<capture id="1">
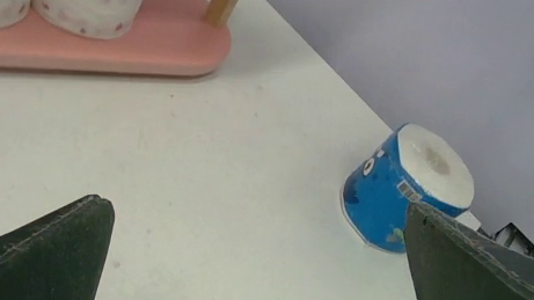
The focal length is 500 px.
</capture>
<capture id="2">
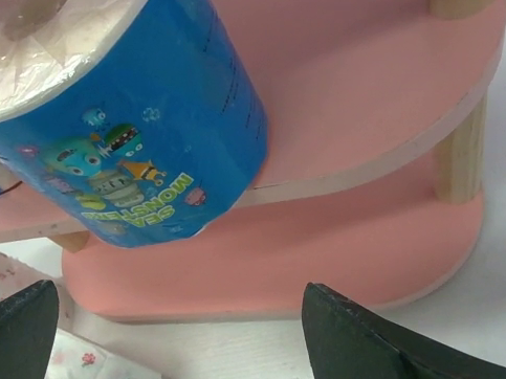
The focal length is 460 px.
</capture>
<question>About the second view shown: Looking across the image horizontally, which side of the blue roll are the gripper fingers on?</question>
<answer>right</answer>
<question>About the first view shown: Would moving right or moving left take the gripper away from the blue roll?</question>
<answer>left</answer>
